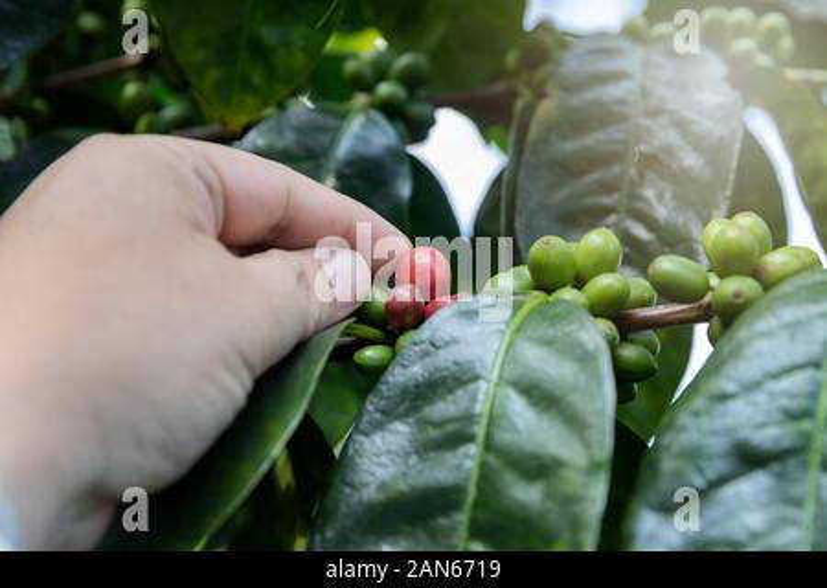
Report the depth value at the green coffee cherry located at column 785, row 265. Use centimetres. 44.1
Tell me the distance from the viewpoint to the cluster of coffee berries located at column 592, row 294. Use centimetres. 44.1
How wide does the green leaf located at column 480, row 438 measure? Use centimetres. 7.4
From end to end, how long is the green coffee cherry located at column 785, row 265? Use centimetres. 1.5
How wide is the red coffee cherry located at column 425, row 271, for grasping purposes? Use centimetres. 1.4
